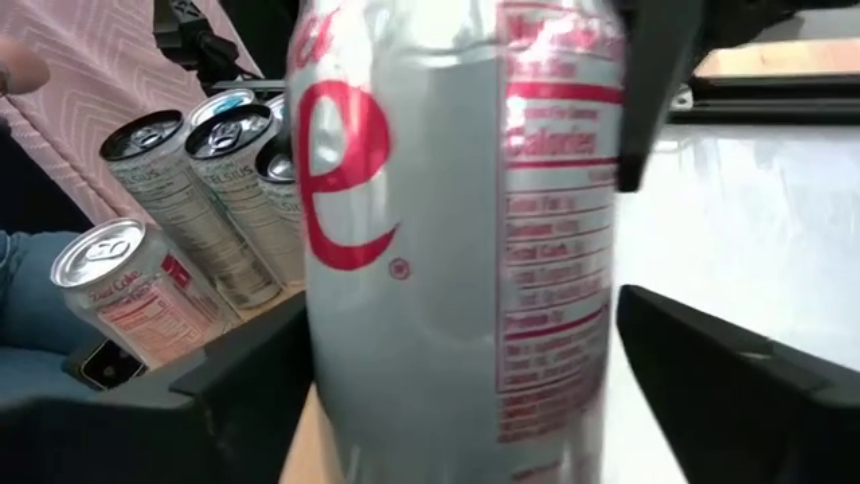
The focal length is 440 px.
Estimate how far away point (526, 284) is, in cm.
7.0
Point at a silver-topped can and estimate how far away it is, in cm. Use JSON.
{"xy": [276, 172], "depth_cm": 21.8}
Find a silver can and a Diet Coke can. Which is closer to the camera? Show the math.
Silver can: pixel (141, 152), depth: about 26.0 cm
Diet Coke can: pixel (454, 106), depth: about 6.5 cm
Depths: 6.5 < 26.0
Closer to the camera: Diet Coke can
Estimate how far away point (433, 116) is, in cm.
6.5
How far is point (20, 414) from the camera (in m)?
0.04
